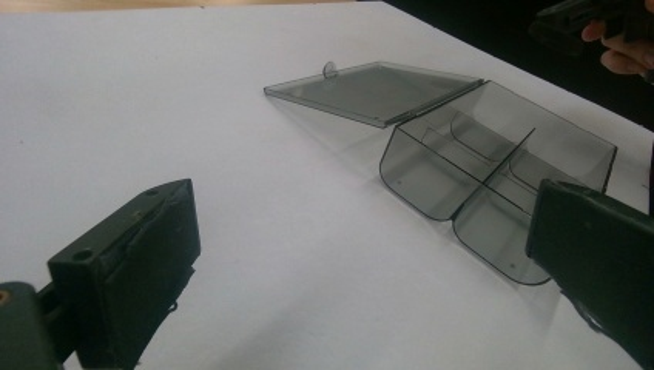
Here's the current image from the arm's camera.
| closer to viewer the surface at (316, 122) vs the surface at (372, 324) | The surface at (372, 324) |
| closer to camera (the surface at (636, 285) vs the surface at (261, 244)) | The surface at (636, 285) |
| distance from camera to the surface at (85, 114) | 21.3 centimeters |
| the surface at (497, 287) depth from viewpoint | 19.5 centimeters |
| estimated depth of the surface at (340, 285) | 17.0 centimeters |
